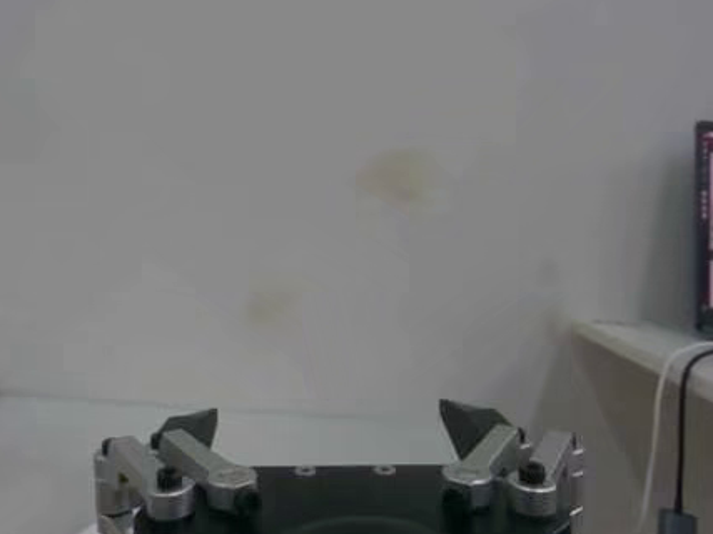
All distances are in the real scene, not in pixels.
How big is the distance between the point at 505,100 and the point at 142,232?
1.580 ft

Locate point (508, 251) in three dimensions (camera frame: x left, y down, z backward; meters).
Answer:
(-0.192, -0.019, -0.726)

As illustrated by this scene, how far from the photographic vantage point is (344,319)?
71.1cm

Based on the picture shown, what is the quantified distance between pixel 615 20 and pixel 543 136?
0.529 feet

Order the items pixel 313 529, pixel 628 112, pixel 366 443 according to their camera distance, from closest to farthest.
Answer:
pixel 313 529
pixel 366 443
pixel 628 112

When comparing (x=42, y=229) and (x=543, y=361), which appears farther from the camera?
(x=543, y=361)

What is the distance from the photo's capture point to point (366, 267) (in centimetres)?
70.8

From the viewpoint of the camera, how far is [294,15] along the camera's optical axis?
0.669 m

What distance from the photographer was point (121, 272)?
0.678m

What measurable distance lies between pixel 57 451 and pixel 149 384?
157 mm

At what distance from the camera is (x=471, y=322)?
0.731 m

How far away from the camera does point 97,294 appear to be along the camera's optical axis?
67.6 centimetres

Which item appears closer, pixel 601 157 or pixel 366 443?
pixel 366 443

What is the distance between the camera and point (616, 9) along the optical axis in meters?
0.712

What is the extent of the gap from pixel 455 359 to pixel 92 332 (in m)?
0.473

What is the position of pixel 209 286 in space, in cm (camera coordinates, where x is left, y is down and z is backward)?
(18.9, 2.5, -69.0)

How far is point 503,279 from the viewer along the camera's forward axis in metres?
0.730

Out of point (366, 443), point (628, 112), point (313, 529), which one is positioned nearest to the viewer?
point (313, 529)

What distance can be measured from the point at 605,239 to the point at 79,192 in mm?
675

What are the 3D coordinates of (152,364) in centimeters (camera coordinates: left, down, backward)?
(26.5, 12.7, -69.0)

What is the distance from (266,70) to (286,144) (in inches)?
3.57

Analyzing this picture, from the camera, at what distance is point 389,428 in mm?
701
